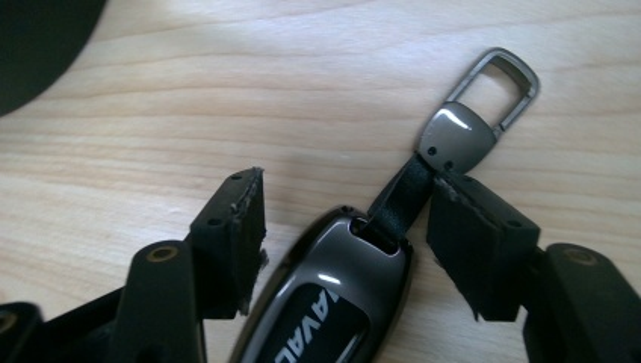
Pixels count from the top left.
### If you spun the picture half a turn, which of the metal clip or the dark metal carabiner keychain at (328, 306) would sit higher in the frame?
the dark metal carabiner keychain

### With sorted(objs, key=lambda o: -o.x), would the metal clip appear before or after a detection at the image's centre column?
before

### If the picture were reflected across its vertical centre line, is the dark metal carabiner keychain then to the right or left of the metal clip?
right

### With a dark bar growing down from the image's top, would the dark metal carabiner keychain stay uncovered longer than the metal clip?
yes

